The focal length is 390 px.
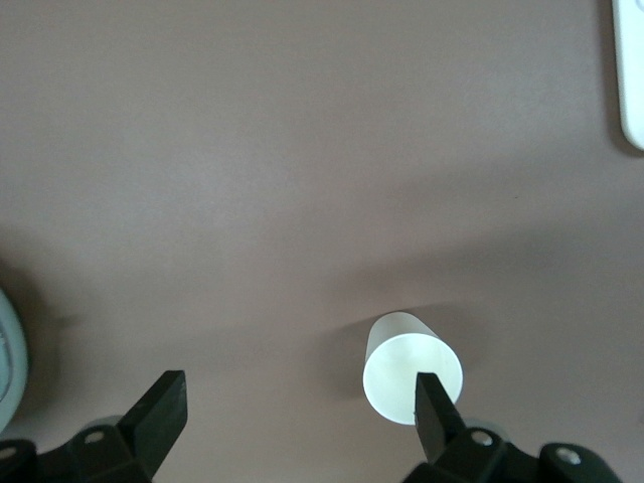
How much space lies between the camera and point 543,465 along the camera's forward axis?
0.097 m

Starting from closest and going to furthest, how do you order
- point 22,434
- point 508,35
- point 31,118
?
point 508,35
point 31,118
point 22,434

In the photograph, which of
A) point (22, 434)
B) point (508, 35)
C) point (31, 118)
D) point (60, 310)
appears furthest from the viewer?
point (22, 434)

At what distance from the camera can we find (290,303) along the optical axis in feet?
1.263

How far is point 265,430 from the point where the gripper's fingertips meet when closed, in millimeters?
283

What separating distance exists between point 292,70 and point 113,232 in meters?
0.232

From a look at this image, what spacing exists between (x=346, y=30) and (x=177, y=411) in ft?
1.079

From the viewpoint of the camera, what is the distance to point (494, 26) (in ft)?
1.104

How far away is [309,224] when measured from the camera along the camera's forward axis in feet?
1.219

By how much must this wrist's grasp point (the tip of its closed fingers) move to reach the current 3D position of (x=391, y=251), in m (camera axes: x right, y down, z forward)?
(0.074, -0.057, 0.208)

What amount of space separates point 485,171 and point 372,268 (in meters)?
0.137

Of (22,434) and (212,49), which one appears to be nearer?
(212,49)

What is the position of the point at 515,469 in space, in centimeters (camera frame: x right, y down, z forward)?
(4.9, 5.7, 9.9)

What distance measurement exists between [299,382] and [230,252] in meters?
0.150

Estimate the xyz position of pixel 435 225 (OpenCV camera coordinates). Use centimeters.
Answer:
(10.3, -1.9, 36.6)

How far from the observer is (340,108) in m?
0.353

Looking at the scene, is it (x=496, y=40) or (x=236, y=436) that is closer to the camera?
(x=496, y=40)

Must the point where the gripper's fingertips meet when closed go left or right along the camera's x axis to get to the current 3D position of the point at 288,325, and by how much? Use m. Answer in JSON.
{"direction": "left", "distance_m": 0.026}

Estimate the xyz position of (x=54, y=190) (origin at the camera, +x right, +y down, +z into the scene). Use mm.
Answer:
(-264, -54, 377)

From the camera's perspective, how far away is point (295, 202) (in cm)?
36.9

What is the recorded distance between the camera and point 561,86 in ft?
1.121

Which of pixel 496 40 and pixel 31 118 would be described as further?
pixel 31 118

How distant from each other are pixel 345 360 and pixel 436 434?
27.8cm

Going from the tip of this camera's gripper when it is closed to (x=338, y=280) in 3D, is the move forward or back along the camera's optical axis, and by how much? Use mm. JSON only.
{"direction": "forward", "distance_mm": 215}

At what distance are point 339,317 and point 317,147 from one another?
0.165 meters

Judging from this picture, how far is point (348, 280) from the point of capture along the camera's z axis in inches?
14.90

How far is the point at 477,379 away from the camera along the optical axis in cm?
38.9
